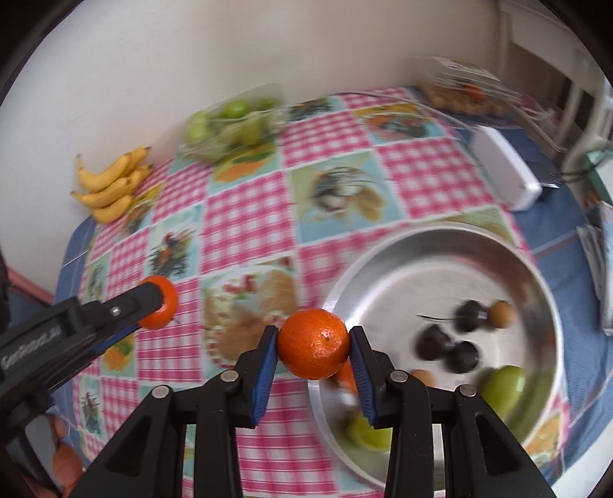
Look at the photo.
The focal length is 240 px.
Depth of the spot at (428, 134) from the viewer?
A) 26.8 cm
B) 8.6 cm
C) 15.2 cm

A)

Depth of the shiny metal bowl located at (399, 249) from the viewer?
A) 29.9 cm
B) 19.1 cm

B)

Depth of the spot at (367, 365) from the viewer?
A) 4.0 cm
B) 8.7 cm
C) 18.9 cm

B)

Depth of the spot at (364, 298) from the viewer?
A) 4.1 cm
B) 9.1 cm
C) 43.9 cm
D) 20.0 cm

D)

